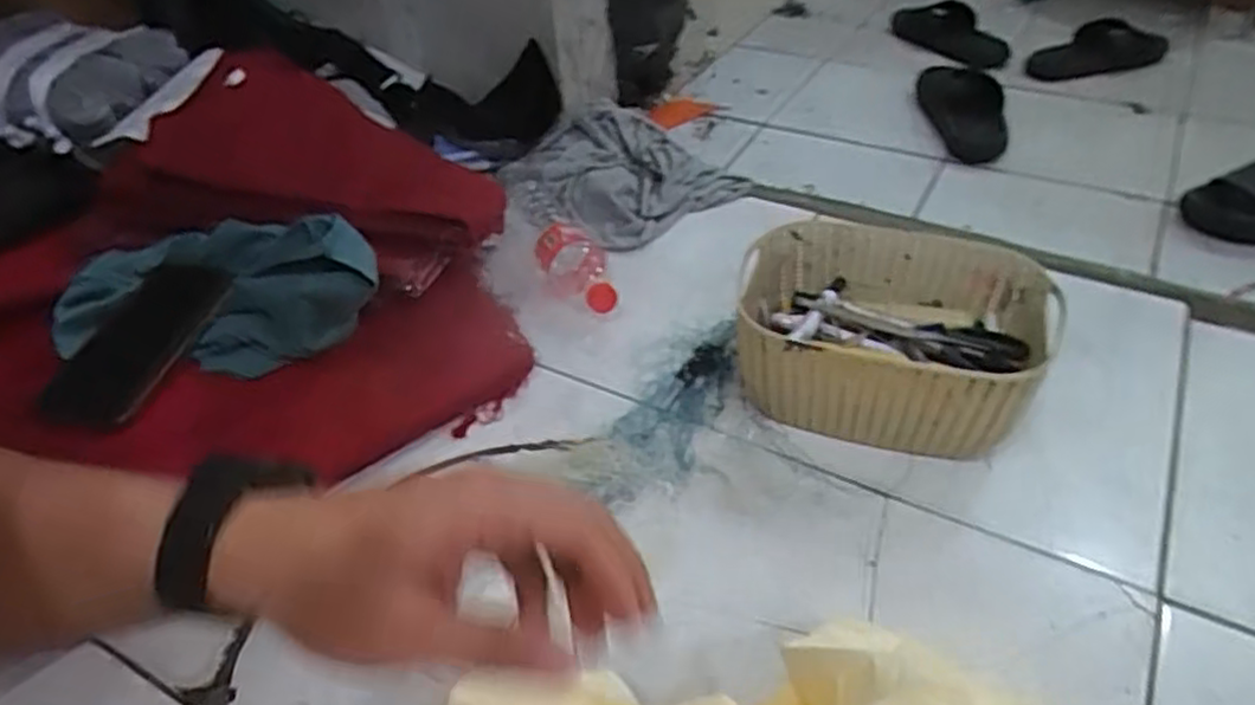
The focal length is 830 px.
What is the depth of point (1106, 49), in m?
1.388
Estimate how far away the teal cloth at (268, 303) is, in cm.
70.9
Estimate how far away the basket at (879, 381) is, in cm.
74.1
